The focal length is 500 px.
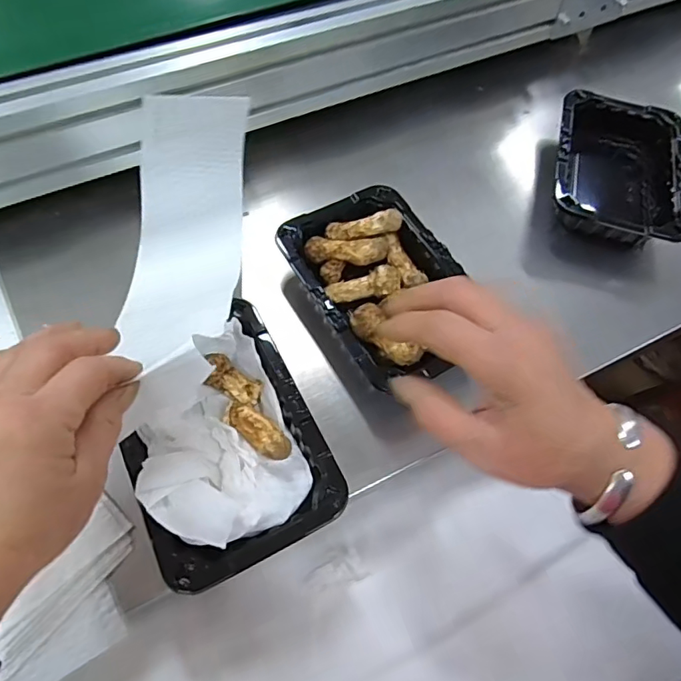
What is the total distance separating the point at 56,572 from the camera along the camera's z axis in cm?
33.2

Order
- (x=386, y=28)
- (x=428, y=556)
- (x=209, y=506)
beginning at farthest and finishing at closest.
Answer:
(x=386, y=28) → (x=428, y=556) → (x=209, y=506)

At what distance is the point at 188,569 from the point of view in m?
0.312

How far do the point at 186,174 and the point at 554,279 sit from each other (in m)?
0.376

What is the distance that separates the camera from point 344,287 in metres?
0.441

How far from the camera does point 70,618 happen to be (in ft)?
1.085

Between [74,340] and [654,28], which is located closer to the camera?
[74,340]

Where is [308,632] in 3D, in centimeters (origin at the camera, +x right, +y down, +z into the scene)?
(-2.4, 21.4, 36.8)

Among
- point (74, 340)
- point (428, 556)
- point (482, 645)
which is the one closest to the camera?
point (74, 340)

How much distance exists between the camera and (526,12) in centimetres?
55.2

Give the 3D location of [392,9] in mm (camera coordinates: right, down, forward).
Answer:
(51, -325, 492)

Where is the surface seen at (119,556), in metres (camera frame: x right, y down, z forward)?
(-0.154, 0.151, 0.350)

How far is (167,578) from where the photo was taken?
30.9 cm

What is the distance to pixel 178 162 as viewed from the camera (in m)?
0.476

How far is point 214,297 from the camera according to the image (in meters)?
0.398

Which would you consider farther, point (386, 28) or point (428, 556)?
point (386, 28)

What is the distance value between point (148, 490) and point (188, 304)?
14.4 cm

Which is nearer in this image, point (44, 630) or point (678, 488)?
point (678, 488)

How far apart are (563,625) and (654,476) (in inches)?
6.59

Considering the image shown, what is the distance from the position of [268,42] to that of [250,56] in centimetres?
2.2

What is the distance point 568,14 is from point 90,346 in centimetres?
61.3

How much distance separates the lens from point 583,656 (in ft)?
1.110

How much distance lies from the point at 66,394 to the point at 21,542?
69 mm
